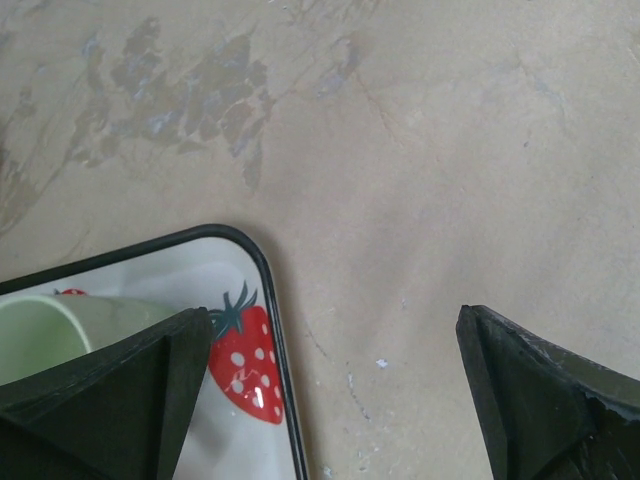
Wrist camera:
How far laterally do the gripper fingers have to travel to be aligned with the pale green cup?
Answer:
16.4 cm to the left
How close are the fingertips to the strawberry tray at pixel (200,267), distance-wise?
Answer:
16.4 cm
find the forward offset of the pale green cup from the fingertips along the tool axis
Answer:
3.8 cm
